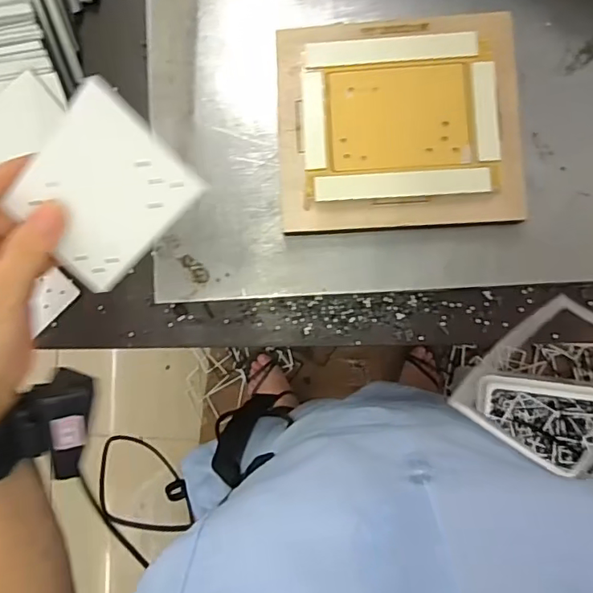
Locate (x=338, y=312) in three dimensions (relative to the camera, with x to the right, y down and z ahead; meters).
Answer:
(0.033, 0.013, 0.430)

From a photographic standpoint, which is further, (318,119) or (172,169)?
(318,119)

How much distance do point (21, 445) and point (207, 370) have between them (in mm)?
1010

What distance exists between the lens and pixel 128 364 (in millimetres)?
1393

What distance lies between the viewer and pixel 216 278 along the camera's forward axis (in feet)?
1.337

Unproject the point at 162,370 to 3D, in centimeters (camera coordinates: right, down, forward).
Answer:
(-37.4, 20.2, 142.6)

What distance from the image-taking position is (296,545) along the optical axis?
0.247 meters

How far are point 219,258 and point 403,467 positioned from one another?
207 mm

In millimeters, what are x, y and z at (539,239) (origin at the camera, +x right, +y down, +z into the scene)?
(187, -46, 412)

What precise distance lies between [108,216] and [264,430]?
0.981 feet

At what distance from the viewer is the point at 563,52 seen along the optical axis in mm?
406

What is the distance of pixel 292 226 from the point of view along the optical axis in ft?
1.286

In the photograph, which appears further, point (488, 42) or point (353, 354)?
point (353, 354)

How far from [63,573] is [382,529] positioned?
241 mm

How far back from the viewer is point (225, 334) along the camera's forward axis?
437 mm

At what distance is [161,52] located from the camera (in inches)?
16.47

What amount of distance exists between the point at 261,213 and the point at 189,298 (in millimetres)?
89

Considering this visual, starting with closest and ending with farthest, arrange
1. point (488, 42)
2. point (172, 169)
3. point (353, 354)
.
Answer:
point (172, 169) < point (488, 42) < point (353, 354)

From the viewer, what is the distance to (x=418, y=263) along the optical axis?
0.404 meters

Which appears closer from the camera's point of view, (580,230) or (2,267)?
(2,267)

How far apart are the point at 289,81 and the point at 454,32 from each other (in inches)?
4.94

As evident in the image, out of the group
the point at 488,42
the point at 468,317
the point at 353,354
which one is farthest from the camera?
the point at 353,354

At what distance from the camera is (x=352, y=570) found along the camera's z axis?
23.6 centimetres
